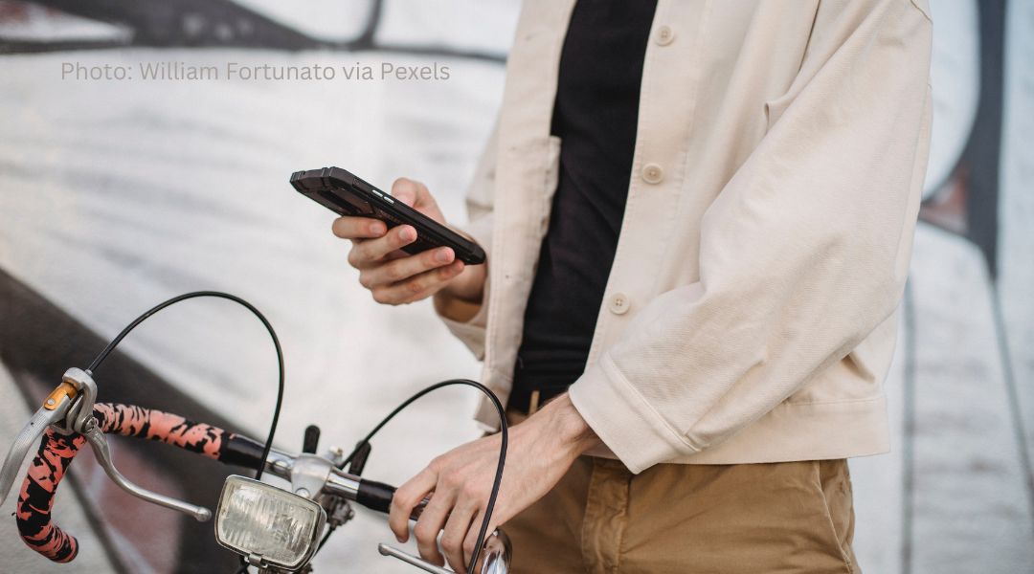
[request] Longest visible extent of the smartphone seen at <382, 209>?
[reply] 0.163 metres
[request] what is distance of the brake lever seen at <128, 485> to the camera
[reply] 0.699 metres
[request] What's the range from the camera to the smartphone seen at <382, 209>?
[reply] 0.741 metres
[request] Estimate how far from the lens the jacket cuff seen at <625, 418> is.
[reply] 0.666 metres
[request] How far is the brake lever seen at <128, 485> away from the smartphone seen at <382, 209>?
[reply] 0.281 metres
